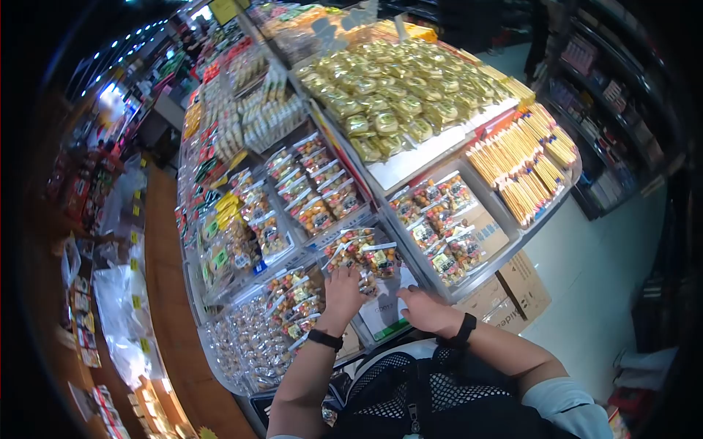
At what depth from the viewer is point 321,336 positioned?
37.8 cm

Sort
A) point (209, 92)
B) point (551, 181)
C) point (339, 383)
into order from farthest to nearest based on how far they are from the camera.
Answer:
point (209, 92) > point (339, 383) > point (551, 181)

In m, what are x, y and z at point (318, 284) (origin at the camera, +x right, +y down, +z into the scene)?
(-0.129, 0.186, 0.637)

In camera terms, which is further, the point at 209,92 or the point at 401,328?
the point at 209,92

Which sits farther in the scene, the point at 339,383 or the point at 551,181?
the point at 339,383

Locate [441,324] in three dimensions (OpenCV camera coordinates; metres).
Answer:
(0.136, 0.178, 0.343)

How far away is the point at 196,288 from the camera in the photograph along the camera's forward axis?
66.6cm

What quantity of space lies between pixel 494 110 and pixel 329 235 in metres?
0.60

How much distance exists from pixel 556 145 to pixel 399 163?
1.820ft

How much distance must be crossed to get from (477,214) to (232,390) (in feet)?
3.16

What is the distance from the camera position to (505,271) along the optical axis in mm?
877

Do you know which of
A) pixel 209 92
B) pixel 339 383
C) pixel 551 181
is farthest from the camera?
pixel 209 92

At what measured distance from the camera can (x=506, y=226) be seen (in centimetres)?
53.4

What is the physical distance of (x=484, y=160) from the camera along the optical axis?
1.795 feet

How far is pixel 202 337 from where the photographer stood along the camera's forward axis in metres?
0.58

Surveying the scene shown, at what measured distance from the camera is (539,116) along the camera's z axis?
1.792 ft

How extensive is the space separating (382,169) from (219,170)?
1.565 feet

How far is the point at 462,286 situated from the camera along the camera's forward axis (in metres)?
0.50

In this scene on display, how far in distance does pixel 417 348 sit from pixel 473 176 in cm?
47.0

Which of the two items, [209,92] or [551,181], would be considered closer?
[551,181]

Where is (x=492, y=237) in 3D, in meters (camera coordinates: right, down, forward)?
(0.356, 0.045, 0.544)

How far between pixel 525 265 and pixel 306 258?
39.19 inches

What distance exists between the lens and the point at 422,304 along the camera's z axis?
1.251 feet
